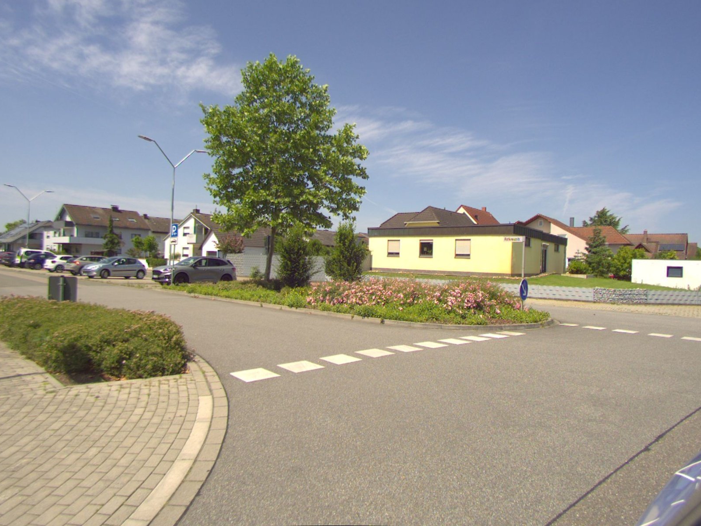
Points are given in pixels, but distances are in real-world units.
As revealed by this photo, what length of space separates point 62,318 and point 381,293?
8.22m

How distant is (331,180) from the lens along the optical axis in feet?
59.4

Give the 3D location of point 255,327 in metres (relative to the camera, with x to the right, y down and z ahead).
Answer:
(-2.07, 1.35, 9.41)

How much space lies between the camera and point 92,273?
89.3ft

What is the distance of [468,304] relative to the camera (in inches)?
459

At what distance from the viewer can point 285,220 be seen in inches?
718

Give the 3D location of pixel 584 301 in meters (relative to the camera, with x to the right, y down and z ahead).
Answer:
(11.20, 1.76, 21.12)

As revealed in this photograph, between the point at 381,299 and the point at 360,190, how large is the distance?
7.56m

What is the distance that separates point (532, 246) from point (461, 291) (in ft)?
74.1

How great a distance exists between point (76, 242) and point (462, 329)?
279 ft

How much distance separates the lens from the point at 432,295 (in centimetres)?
1211

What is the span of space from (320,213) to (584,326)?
494 inches

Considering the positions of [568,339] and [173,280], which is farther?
[173,280]

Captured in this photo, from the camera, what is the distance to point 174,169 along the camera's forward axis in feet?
84.7

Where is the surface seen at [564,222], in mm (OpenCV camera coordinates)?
(35420, -6566, 72756)

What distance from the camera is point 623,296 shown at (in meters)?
20.5

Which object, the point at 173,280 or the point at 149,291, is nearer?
the point at 149,291

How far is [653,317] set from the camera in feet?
49.2

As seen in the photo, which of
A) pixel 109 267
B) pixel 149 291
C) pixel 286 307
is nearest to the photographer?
pixel 286 307

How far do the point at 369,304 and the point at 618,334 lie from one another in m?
5.92

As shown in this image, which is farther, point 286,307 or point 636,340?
point 286,307

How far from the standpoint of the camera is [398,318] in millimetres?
11195

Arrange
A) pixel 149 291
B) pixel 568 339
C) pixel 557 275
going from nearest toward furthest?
pixel 568 339, pixel 149 291, pixel 557 275
